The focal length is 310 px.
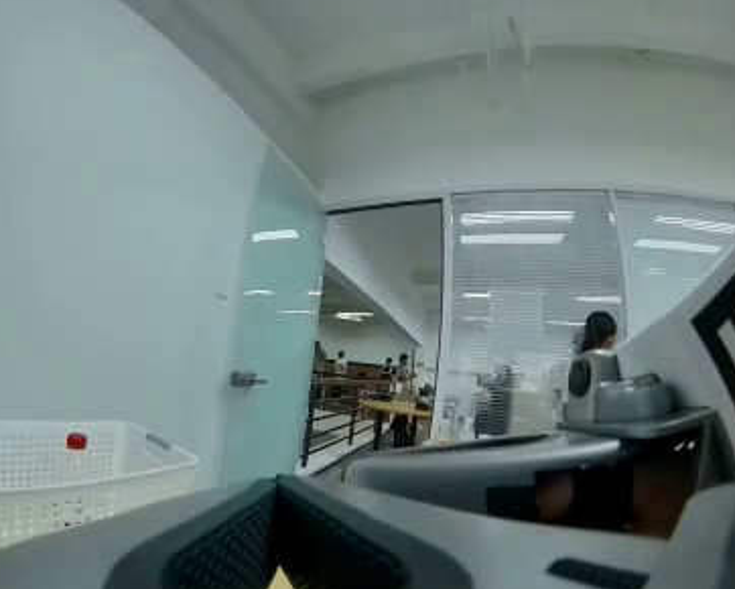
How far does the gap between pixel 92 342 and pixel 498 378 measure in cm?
212.9

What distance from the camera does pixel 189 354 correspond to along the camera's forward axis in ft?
3.980

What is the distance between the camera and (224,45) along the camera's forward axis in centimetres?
162.3

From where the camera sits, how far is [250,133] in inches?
64.44

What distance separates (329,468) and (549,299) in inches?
105.39

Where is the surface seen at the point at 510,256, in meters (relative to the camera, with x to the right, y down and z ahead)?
(0.946, -0.252, 2.057)

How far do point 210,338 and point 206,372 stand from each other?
17.5 centimetres

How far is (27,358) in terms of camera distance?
1.779 feet

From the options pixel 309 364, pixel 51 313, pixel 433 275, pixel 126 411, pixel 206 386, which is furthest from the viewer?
pixel 433 275

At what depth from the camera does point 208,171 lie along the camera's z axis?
1.319m

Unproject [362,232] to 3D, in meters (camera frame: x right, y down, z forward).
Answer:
(-0.043, -0.670, 3.360)

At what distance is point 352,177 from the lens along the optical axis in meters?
2.464

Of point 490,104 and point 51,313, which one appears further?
point 490,104

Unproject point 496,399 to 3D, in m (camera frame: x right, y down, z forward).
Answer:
(0.824, 0.627, 1.878)

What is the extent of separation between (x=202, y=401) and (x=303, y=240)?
1271mm

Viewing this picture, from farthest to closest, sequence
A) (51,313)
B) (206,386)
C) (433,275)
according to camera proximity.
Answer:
(433,275) → (206,386) → (51,313)

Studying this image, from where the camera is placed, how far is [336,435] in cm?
387.1

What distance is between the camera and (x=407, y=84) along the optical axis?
2.558 metres

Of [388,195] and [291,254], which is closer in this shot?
[291,254]

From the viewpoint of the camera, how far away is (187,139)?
3.888 ft

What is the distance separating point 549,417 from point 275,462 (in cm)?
174.7

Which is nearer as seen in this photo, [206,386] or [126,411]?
[126,411]

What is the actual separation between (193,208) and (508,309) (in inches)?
75.11
